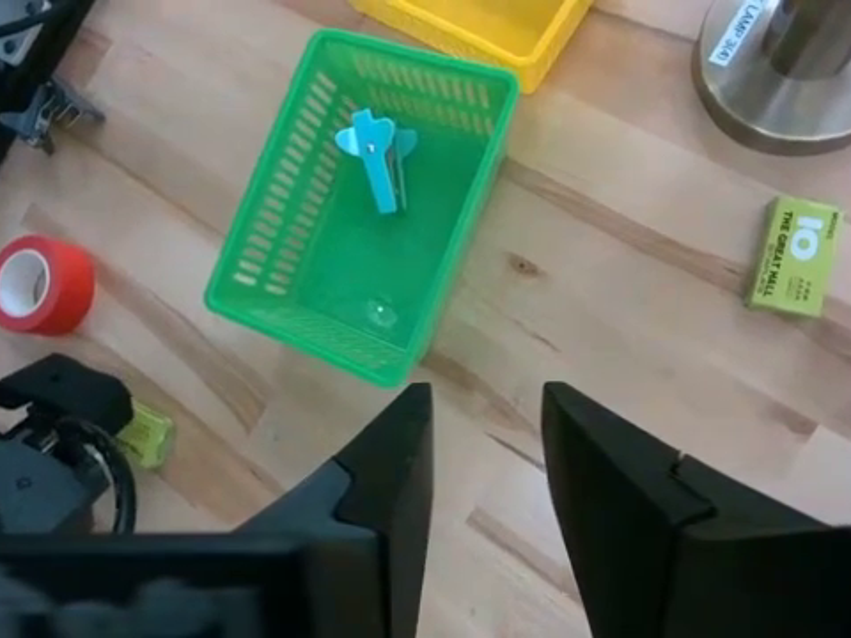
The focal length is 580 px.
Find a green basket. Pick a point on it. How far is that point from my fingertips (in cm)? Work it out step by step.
Where the fingertips would meet: at (501, 416), depth ≈ 10.9 cm
Green basket: at (281, 250), depth ≈ 31.7 cm
Ahead = object depth - fingertip depth = 31.7 - 10.9 = 20.8 cm
Right of the fingertips ≈ -10.1 cm
Down from the fingertips ≈ -5.5 cm
Total distance = √(ahead² + right² + down²) = √(20.8² + (-10.1)² + (-5.5)²) = 23.8 cm
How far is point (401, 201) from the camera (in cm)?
32.5
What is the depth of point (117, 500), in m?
0.319
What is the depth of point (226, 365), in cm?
34.4
